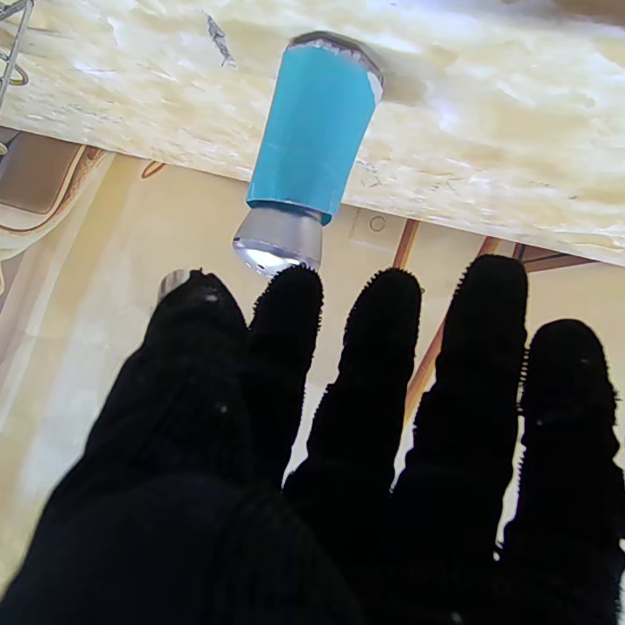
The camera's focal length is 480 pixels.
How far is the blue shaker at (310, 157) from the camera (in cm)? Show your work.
Actual size: about 3.8 cm
Endpoints: (260, 144), (351, 168)
Size in the image = sqrt((351 - 260)^2 + (168 - 144)^2) = 94 px
Distance from the camera = focal length * actual size / size in the image = 480 * 3.8 / 94 = 19.4 cm
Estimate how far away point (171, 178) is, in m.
0.49
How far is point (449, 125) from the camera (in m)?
0.22
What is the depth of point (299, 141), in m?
0.18
